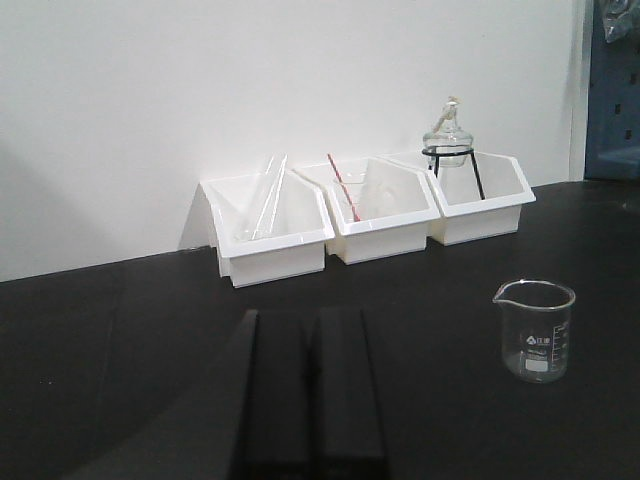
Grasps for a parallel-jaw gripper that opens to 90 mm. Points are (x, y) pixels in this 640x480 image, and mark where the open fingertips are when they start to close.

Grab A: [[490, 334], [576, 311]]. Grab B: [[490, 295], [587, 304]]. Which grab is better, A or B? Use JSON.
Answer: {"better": "A", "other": "misses"}

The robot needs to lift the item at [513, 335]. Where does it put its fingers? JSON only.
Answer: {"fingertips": [[481, 316], [587, 329]]}

